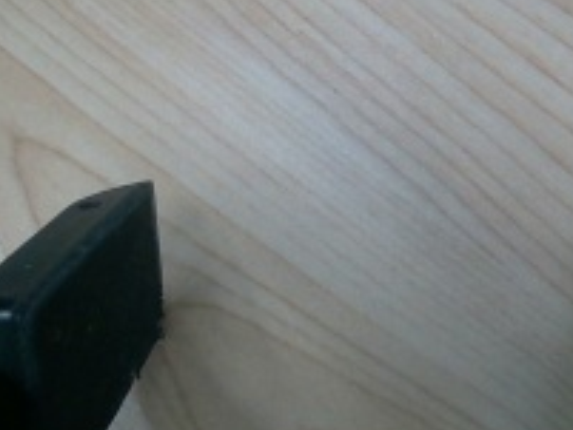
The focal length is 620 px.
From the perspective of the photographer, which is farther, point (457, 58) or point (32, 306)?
point (457, 58)

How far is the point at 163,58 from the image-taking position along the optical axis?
13.3cm

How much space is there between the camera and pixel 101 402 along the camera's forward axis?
7.7 cm

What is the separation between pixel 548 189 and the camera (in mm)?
111

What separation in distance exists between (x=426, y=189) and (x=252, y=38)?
0.05m

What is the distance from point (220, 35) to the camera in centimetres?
13.4

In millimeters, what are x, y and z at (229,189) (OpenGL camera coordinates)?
(-10, 5, -118)

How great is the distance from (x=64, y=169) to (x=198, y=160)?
1.02 inches

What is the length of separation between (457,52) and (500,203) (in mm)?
35

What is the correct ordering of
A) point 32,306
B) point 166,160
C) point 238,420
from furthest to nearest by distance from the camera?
point 166,160
point 238,420
point 32,306

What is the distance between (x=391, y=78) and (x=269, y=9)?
0.106 ft

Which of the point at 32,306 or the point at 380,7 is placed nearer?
the point at 32,306

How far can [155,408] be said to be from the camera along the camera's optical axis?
102 millimetres

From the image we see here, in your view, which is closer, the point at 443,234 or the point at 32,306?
the point at 32,306

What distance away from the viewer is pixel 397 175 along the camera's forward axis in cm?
11.5

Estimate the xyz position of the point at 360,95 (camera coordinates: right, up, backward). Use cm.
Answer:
(1.5, 2.4, -12.4)

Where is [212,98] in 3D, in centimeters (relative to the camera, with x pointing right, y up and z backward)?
(-1.5, 2.4, -12.7)

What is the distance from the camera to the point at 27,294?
0.07m

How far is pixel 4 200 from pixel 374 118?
0.07m

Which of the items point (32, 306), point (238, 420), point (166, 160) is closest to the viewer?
point (32, 306)

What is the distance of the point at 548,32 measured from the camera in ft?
0.41

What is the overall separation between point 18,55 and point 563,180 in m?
0.12

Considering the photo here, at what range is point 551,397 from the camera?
3.76 inches
